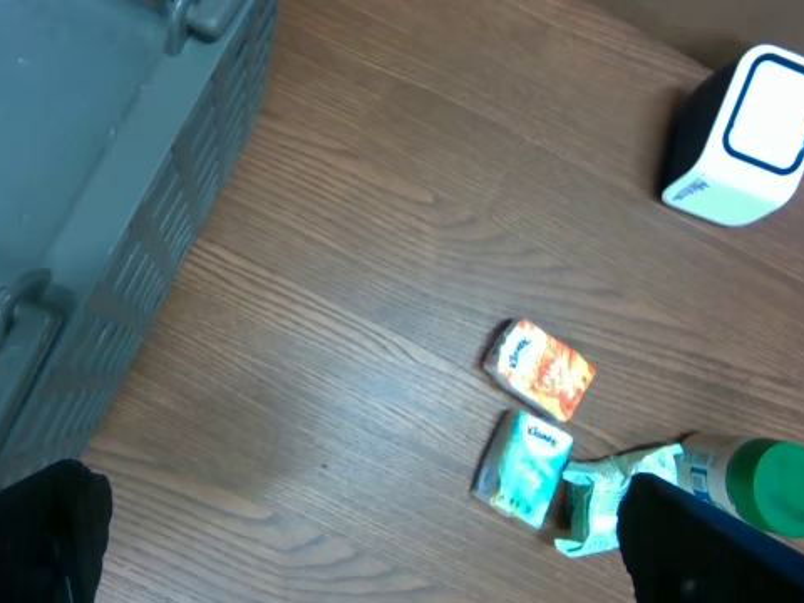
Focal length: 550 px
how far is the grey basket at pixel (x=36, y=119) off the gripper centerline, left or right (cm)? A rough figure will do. 24 cm left.
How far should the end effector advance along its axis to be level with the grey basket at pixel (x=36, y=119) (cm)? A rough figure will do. 34 cm.
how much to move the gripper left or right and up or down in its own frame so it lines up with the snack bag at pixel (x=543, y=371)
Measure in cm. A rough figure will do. 14 cm right and 16 cm down.
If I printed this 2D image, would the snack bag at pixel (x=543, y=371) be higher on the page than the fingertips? Yes.
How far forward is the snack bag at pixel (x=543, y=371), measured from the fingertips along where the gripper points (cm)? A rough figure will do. 29 cm.
